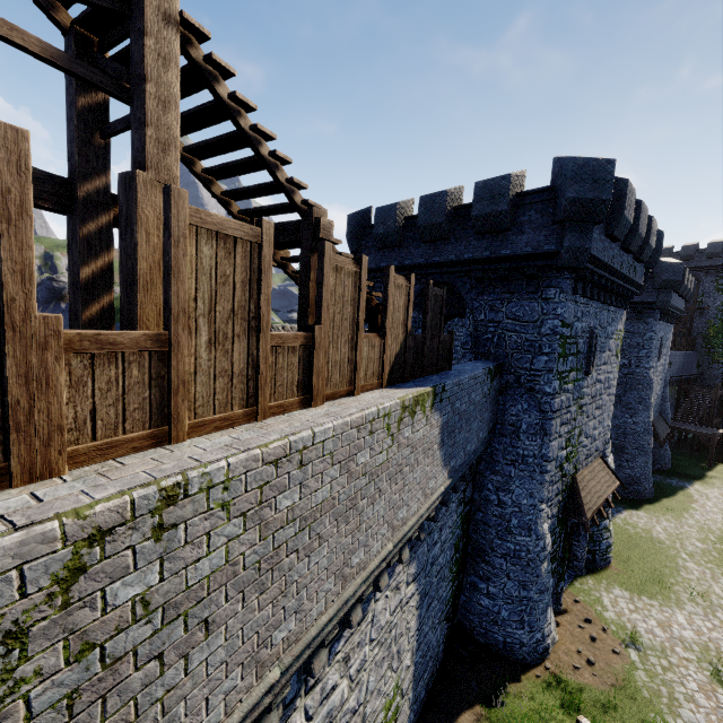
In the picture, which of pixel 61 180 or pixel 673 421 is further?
pixel 673 421

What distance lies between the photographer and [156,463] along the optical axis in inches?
111

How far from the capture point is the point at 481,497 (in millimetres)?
13664

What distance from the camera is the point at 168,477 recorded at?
8.58ft

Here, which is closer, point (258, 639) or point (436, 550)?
point (258, 639)

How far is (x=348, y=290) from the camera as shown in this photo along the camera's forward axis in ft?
17.7

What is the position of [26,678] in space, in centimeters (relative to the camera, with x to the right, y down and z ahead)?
(-184, 174, 198)

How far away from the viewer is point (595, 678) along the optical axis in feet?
40.9

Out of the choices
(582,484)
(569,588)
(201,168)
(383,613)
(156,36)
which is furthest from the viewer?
(569,588)

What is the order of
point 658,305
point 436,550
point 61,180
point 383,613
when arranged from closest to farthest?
1. point 61,180
2. point 383,613
3. point 436,550
4. point 658,305

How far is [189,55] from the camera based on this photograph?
3.86m

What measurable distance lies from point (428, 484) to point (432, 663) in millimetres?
7856

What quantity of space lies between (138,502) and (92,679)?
3.58ft

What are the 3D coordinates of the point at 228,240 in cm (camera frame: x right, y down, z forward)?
(-131, -120, 356)

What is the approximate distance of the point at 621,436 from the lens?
2712 cm

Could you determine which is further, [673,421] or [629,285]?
[673,421]

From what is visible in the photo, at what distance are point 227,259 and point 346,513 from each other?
11.3 ft

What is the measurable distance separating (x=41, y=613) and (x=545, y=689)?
1573 centimetres

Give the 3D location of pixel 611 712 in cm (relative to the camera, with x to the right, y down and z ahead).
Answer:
(786, 1101, 1135)

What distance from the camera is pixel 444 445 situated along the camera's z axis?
8266mm

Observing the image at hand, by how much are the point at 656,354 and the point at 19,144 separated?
3541 cm

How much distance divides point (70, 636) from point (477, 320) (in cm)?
1415

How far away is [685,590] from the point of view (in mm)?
17125
